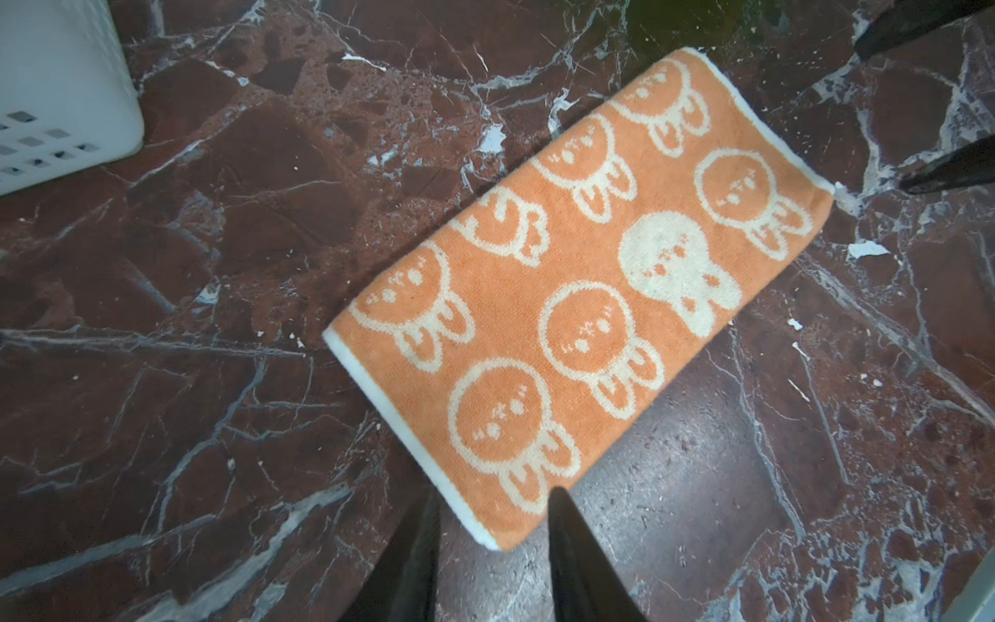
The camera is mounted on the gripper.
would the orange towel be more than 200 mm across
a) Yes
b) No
b
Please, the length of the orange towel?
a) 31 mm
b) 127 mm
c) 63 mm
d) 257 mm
d
